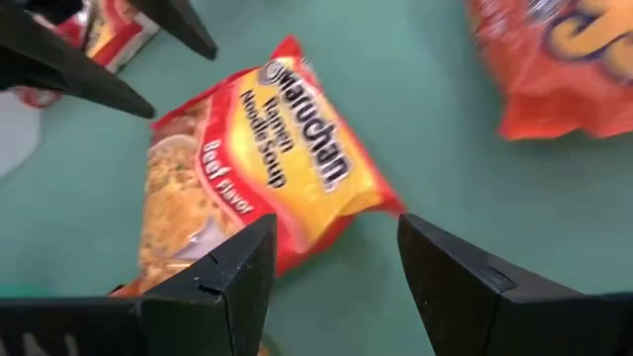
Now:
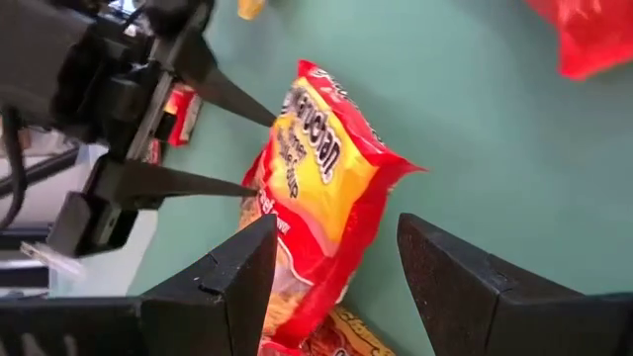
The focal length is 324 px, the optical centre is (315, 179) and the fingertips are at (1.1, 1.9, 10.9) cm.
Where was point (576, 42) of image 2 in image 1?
[519, 110]
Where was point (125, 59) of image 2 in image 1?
out of view
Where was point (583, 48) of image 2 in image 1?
[521, 117]
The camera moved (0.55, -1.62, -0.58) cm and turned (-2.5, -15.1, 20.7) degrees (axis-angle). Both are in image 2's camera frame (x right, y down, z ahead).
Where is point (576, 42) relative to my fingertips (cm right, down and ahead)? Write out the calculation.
Match in image 1: (519, 110)
Lens distortion: small
With the camera's turn undone = (519, 110) rotated by (2.5, 15.1, -20.7) degrees = (614, -25)
Disparity in y = -25 − 42 = -67 px
Pixels from centre = -25 − 179 = -204 px
Depth = (focal length × move down − pixels from centre × move ahead) / disparity = (324 × (-1.62) − (-204) × (-0.58)) / (-67) = (-524.88 − 118.32) / (-67) = -643.2 / (-67) = 9.6 cm
Right of the camera = (x − centre x) × depth / focal length = (576 − 315) × 9.6 / 324 = 7.7 cm
Down from the camera = (y − centre y) × depth / focal length = (42 − 179) × 9.6 / 324 = -4.1 cm
Offset = (right, down, depth) − fingertips = (7.7, -4.1, 9.6) − (1.1, 1.9, 10.9) = (6.6, -6.0, -1.3) cm
Would closing now pinch that exact spot? no
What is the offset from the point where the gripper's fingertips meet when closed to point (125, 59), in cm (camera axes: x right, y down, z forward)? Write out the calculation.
Match in image 1: out of view, so can't triangulate
Depth by eye ≈ 18.7 cm
Right of the camera ≈ -11.1 cm
Down from the camera ≈ -7.0 cm
Offset = (right, down, depth) − fingertips = (-11.1, -7.0, 18.7) − (1.1, 1.9, 10.9) = (-12.2, -8.9, 7.8) cm
Would closing now pinch that exact spot? no
